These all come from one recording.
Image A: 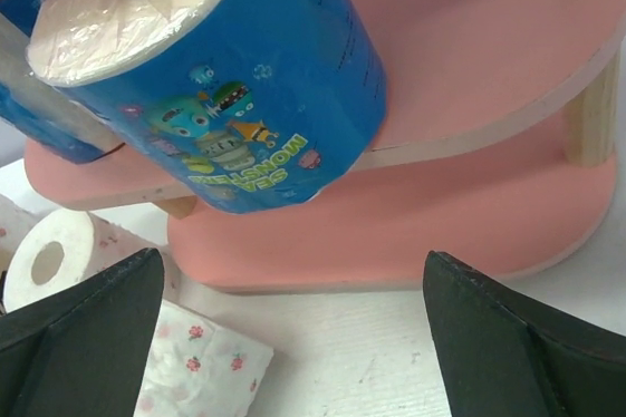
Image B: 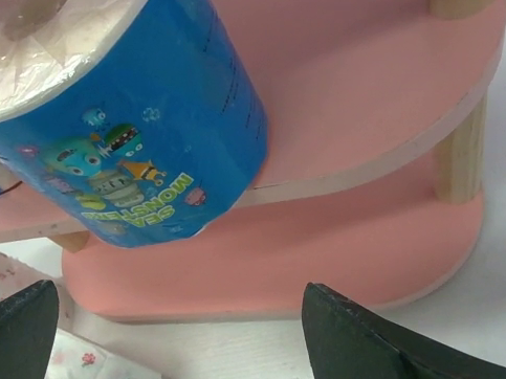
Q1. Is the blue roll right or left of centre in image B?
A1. left

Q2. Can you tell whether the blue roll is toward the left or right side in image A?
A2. left

